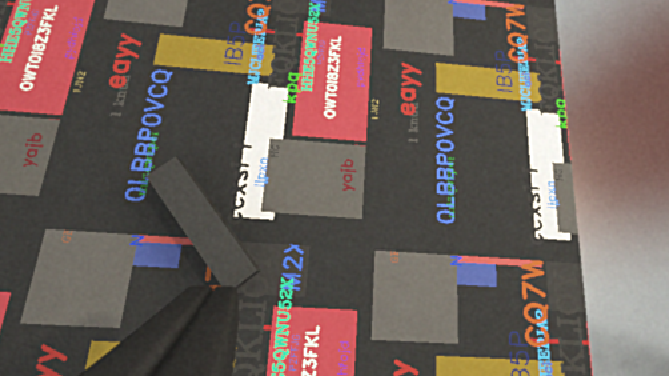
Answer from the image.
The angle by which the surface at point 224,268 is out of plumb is 90 degrees.
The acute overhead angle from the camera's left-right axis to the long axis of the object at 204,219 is 52 degrees.
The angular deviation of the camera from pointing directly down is 12 degrees.
